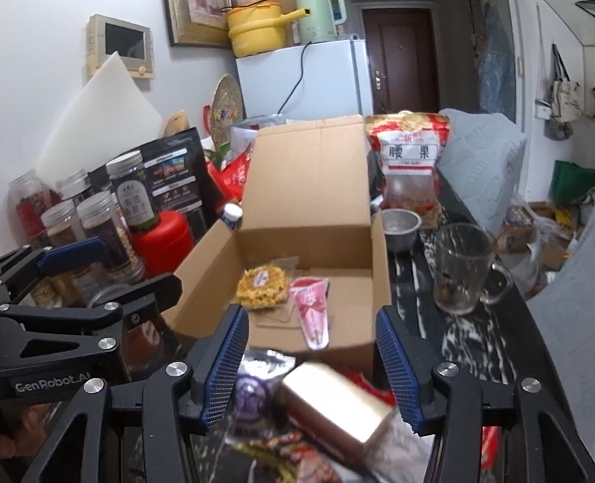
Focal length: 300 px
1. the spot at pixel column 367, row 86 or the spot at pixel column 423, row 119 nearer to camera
the spot at pixel column 423, row 119
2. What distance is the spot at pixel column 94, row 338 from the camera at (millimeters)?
About 91mm.
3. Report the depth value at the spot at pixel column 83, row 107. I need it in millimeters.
435mm, roughly.
